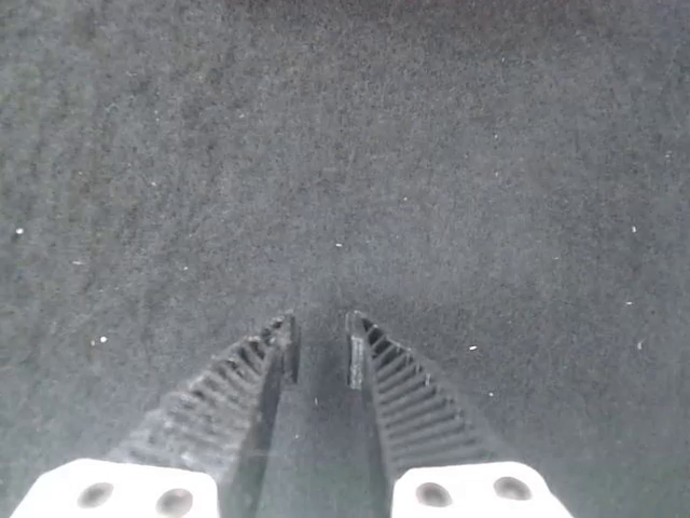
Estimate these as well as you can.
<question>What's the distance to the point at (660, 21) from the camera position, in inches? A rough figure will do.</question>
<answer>Estimated at 7 inches.</answer>
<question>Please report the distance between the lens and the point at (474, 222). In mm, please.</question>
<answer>The point at (474, 222) sits about 167 millimeters away.</answer>
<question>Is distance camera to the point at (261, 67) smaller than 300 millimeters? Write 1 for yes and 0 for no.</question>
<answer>1</answer>
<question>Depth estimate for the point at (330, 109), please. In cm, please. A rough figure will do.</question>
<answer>The point at (330, 109) sits about 17 centimeters away.</answer>
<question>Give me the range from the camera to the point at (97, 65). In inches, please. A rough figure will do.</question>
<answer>It's about 6 inches away.</answer>
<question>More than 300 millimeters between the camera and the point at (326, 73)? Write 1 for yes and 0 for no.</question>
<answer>0</answer>
